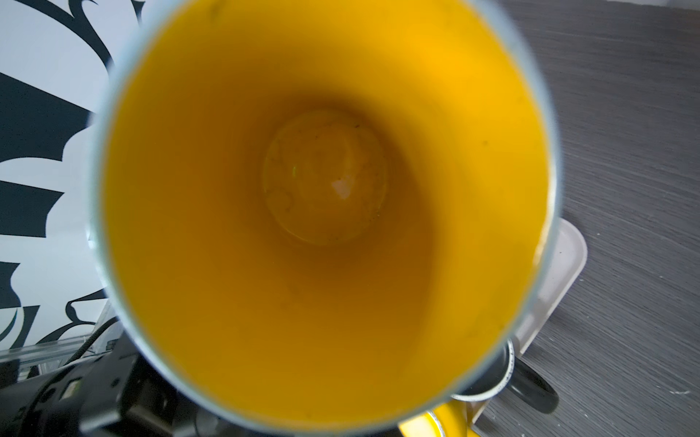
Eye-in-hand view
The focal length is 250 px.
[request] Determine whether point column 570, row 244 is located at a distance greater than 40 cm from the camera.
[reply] No.
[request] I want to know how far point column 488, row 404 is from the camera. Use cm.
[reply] 6.7 cm.
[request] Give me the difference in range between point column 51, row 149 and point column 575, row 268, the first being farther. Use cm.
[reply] 20.6 cm.
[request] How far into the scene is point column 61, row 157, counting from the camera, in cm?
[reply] 46.7 cm.
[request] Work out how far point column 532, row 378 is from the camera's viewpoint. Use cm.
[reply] 20.1 cm.
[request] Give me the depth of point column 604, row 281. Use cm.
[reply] 24.2 cm.
